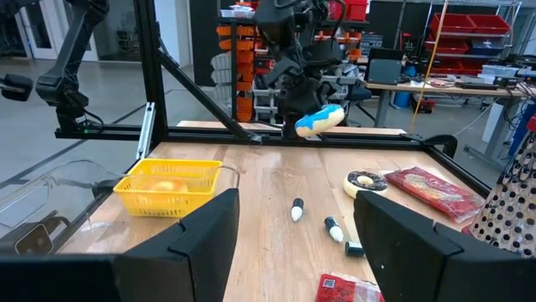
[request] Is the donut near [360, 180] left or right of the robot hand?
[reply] Right, no doubt.
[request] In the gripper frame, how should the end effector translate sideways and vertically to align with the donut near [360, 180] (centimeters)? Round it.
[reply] It's 17 centimeters to the right and 18 centimeters down.
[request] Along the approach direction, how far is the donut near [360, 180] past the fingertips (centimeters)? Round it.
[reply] That'd be 38 centimeters.
